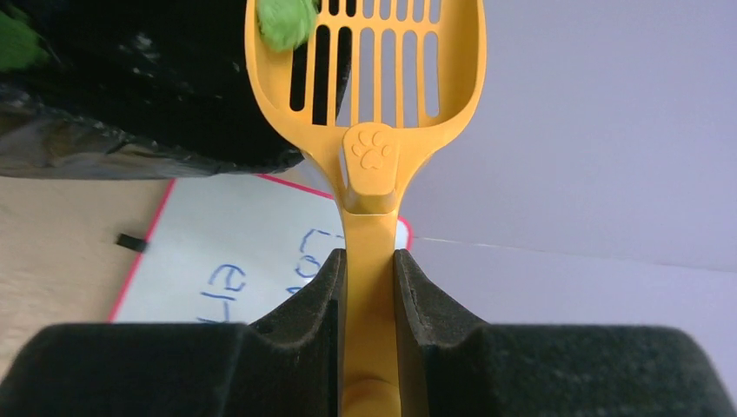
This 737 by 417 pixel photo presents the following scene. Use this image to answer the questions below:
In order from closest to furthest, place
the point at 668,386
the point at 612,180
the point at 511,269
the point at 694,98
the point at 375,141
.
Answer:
the point at 668,386 < the point at 375,141 < the point at 694,98 < the point at 612,180 < the point at 511,269

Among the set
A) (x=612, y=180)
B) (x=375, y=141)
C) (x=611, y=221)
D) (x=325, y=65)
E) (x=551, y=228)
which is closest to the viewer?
(x=375, y=141)

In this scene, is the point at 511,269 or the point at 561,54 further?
the point at 511,269

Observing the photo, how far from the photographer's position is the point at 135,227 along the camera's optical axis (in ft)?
1.416

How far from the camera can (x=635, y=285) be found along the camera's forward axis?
522mm

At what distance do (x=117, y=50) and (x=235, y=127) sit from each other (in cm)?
16.6

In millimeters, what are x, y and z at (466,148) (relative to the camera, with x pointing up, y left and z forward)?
(87, -119, 499)

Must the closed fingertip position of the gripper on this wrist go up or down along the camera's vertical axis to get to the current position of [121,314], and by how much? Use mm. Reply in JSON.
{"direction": "down", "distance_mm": 92}

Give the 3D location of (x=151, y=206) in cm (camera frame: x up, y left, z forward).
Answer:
(1.0, 26.7, 44.6)

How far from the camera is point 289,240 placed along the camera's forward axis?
0.454 metres

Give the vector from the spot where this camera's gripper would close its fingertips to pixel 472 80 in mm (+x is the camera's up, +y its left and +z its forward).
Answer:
(73, -43, 13)

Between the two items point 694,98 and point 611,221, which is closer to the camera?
point 694,98

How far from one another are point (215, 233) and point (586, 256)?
1.701 feet

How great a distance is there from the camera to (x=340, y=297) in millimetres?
92

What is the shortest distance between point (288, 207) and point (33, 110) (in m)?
0.338

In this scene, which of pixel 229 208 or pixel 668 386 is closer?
pixel 668 386

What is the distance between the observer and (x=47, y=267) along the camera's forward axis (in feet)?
1.207

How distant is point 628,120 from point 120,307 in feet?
1.870

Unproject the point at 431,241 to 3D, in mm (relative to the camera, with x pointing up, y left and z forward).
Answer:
(-50, -102, 694)

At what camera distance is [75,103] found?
140mm

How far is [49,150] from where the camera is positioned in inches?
5.71

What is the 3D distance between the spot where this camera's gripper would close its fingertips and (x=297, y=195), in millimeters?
337

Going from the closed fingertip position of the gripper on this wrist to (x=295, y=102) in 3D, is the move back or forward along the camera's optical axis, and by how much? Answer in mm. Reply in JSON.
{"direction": "forward", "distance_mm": 24}

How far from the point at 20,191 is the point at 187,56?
0.208 metres

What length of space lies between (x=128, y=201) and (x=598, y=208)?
0.570 m

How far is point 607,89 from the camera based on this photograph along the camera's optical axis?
369mm

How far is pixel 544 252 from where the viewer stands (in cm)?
59.4
